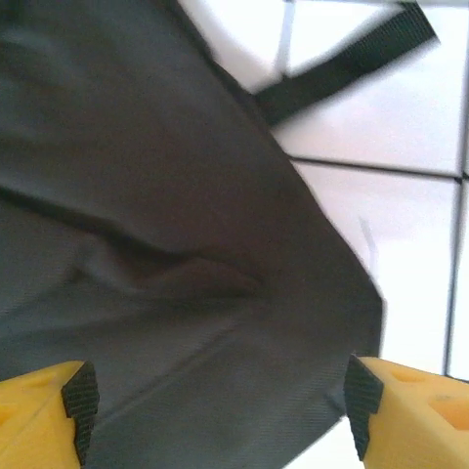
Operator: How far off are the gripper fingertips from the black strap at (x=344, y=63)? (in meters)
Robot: 0.189 m
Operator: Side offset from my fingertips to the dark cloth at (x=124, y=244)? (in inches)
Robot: Left: 1.8 in
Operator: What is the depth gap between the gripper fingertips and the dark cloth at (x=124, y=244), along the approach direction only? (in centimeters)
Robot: 9.8 cm
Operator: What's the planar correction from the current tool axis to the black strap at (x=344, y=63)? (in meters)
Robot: Right: 0.070 m, then up: 0.064 m
